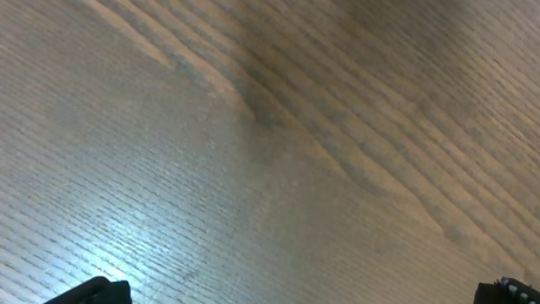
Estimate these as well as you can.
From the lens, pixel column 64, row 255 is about 0.246 m away.
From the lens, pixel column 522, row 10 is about 0.272 m away.
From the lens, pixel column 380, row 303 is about 0.268 m away.
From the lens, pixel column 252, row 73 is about 0.253 m away.
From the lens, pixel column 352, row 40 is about 0.259 m away.
